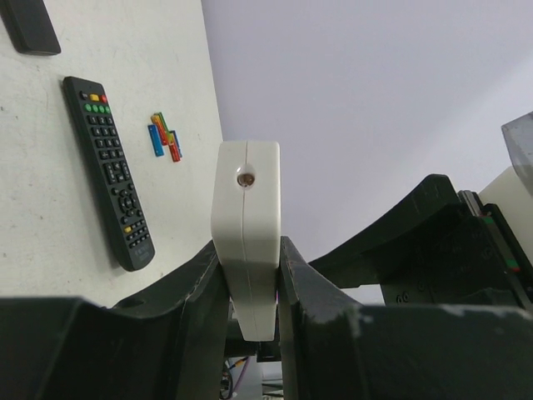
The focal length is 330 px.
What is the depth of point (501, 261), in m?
0.140
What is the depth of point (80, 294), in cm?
26.7
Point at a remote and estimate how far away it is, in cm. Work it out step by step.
Pixel: (128, 233)
Edge pixels: (79, 78), (139, 268)
Size in the image = sqrt((139 - 79)^2 + (268 - 78)^2) = 199 px
Actual size: about 18.0 cm
Distance = focal length * actual size / size in the image = 330 * 18.0 / 199 = 29.8 cm
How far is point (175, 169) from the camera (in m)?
0.499
